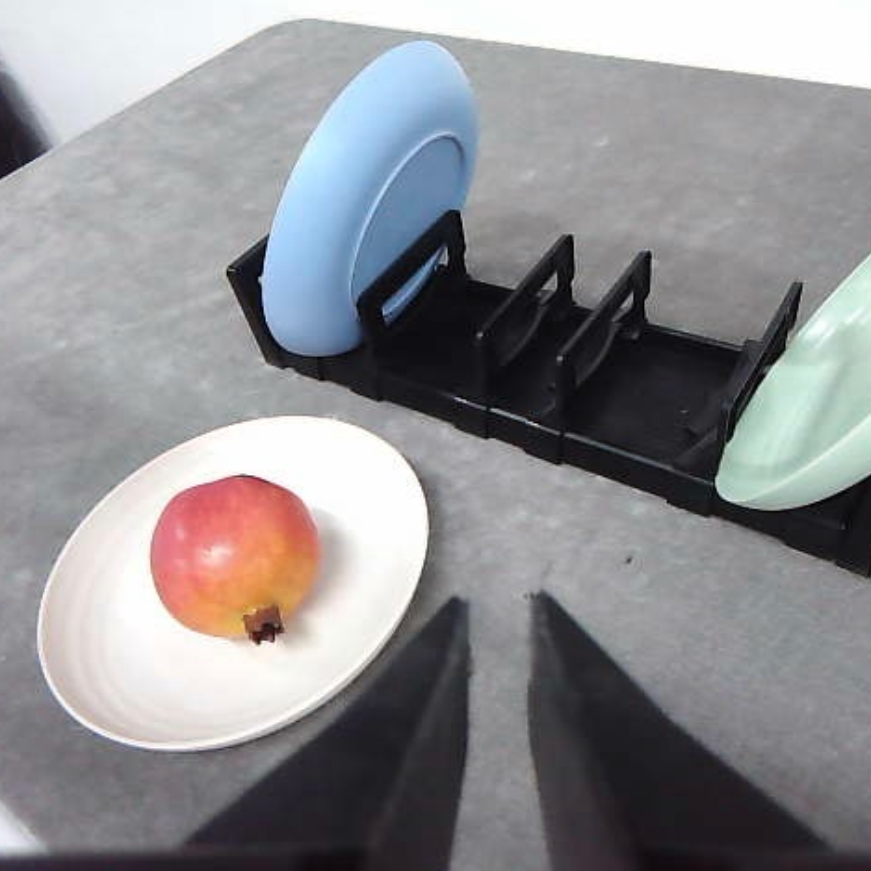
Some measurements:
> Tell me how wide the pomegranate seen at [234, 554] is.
78 mm.
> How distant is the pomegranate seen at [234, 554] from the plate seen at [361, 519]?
94 mm.
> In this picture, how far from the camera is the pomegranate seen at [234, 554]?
385 mm.
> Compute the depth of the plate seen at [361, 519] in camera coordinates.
468 mm.
